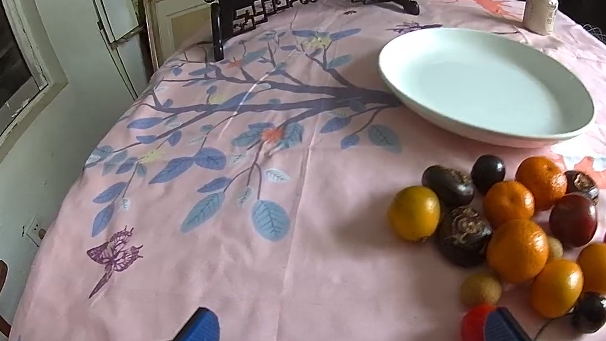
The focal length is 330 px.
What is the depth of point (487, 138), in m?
0.252
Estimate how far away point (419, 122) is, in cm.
30.5
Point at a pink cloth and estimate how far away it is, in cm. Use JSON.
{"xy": [239, 194], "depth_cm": 26.3}
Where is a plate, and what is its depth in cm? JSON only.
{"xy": [484, 86], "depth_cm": 33.6}
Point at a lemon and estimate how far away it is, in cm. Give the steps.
Location: (413, 211)
Edges: (414, 186), (414, 241)
Apparent size = 241 - 186 = 55 px
Physical size ~ 3.6 cm
Distance = focal length * physical size / apparent size = 330 * 3.6 / 55 = 21.6 cm
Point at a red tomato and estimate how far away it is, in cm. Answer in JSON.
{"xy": [475, 318], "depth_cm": 16.3}
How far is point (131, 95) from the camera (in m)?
1.201
